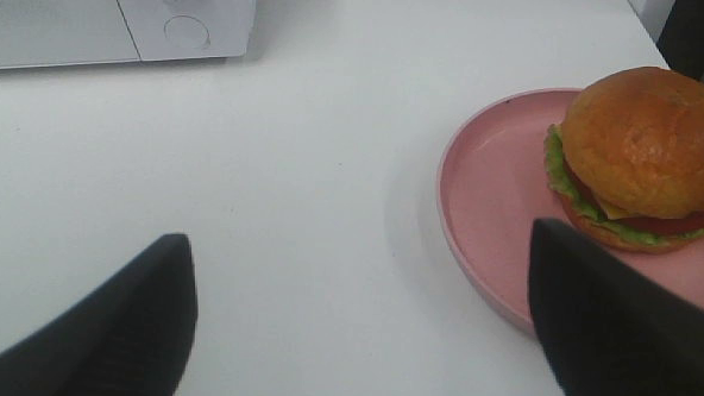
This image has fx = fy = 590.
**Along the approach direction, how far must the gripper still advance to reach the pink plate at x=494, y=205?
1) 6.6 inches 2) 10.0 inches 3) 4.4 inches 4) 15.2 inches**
2

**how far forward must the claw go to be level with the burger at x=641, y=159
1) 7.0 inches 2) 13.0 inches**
1

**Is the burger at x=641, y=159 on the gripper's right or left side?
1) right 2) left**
1

